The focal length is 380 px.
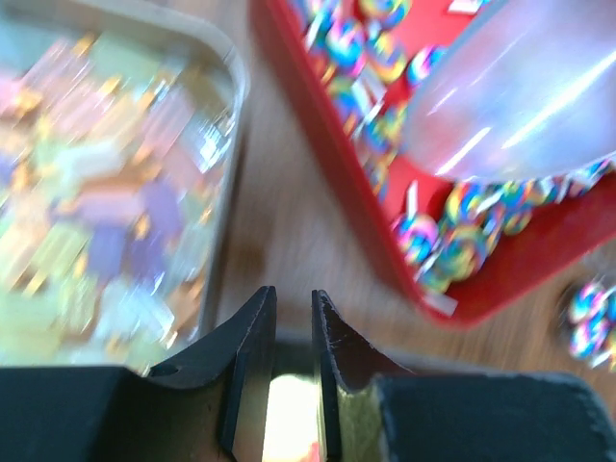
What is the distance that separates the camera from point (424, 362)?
23.2 cm

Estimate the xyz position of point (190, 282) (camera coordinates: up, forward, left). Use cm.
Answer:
(-2.4, 18.4, 6.1)

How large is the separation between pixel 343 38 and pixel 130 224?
0.133 meters

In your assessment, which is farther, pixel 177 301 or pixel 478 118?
pixel 177 301

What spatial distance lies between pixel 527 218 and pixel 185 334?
204 mm

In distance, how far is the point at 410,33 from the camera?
19.6cm

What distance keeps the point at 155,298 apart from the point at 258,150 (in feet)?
0.291

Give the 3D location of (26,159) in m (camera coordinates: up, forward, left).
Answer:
(0.032, 0.161, 0.125)

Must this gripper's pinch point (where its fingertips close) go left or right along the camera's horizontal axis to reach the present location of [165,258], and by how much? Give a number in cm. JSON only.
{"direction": "left", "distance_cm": 6.3}

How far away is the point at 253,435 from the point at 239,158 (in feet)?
0.454

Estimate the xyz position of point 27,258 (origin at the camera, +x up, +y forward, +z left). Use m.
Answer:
(-0.011, 0.167, 0.129)

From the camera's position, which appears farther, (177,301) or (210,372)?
(177,301)

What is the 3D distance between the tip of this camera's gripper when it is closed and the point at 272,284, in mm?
57

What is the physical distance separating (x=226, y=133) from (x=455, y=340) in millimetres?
183

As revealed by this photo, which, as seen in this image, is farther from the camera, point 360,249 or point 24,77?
point 360,249

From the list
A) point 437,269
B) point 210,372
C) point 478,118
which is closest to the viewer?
point 210,372

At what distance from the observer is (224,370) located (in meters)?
0.071

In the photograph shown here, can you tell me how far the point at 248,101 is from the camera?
0.187 meters

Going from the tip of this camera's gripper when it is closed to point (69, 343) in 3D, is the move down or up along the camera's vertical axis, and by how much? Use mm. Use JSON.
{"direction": "down", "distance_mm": 27}

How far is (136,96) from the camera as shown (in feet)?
0.546

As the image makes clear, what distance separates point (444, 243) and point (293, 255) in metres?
0.081

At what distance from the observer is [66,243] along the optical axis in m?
0.169

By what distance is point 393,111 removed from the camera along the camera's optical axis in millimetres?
193

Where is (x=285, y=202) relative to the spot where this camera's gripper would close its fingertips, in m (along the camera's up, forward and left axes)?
(0.041, 0.051, 0.007)

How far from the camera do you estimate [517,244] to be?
0.682 feet

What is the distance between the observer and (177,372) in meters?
0.070

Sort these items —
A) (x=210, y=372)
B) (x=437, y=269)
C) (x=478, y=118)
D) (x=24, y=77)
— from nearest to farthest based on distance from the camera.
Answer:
1. (x=210, y=372)
2. (x=478, y=118)
3. (x=24, y=77)
4. (x=437, y=269)
